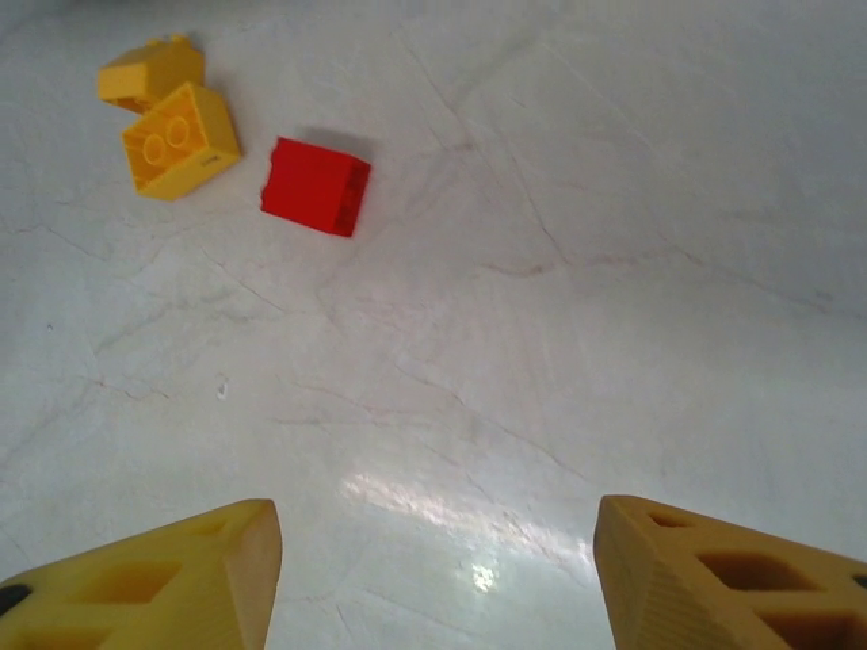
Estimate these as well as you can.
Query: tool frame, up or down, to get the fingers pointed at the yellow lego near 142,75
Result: Up.
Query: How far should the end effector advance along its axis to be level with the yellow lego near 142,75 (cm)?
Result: 18.2 cm.
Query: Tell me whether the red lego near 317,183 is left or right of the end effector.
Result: Left.
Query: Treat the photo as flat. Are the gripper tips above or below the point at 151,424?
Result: Below.
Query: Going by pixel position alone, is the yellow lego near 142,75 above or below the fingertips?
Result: Above.
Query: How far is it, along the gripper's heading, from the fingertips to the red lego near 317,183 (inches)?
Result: 5.7 in.
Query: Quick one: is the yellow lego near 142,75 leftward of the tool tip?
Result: Yes.
